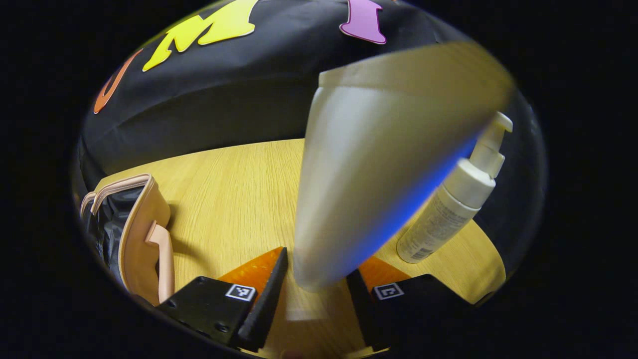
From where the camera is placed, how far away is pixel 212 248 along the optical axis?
5.39 inches

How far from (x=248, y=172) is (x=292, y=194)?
105 millimetres

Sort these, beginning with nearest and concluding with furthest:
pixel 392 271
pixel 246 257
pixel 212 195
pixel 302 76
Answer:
pixel 392 271, pixel 246 257, pixel 212 195, pixel 302 76

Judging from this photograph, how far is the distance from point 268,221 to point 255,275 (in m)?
0.100

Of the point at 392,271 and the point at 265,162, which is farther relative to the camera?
the point at 265,162

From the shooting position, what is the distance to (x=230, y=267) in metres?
0.122

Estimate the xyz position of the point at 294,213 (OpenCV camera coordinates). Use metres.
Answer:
(-0.030, 0.047, 0.193)

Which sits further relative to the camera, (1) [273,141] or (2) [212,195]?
(1) [273,141]

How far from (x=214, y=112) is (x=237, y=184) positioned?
21.3 centimetres

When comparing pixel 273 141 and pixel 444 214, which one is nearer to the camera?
pixel 444 214

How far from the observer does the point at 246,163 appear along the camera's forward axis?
289 millimetres

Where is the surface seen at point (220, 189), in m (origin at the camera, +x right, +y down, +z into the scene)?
(-0.160, 0.015, 0.222)

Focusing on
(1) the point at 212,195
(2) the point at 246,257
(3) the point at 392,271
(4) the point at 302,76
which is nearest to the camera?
(3) the point at 392,271

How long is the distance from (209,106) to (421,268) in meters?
0.489

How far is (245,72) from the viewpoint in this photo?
0.235m

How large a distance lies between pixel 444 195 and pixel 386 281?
3.09 inches

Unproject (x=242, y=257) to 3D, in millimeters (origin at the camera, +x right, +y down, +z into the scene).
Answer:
(-80, 92, 136)

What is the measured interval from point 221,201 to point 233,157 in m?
0.151

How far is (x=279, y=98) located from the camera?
30.8cm

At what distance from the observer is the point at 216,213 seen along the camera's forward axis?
0.181 m

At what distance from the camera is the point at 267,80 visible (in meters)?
0.268

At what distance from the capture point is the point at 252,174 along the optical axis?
0.855 ft

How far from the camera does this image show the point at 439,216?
0.092 metres
